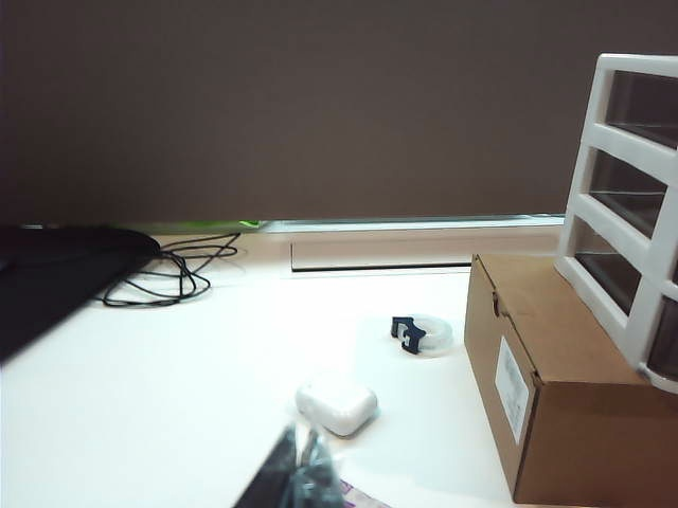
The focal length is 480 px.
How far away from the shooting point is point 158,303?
49.8 centimetres

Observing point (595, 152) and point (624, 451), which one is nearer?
point (624, 451)

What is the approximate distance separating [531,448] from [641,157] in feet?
0.569

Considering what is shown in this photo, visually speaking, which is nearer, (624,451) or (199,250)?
(624,451)

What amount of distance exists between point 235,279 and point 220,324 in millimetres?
95

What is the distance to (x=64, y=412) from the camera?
353mm

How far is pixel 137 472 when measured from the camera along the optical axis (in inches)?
12.02

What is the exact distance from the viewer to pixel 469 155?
2.243ft

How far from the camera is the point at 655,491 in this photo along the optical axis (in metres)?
0.278

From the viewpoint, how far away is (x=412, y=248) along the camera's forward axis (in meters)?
0.643

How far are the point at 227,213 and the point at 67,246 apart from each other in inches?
7.92

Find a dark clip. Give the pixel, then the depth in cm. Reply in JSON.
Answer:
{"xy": [423, 333], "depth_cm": 42.6}

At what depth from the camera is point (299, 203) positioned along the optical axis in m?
0.687

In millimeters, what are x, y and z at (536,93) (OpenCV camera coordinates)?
(255, -219, 653)

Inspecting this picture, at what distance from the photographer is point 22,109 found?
1.977 feet

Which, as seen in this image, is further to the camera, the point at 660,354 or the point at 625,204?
the point at 625,204

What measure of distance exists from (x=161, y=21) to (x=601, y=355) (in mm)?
577

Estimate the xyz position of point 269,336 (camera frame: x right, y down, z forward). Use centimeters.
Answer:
(-7.3, 7.5, 44.7)
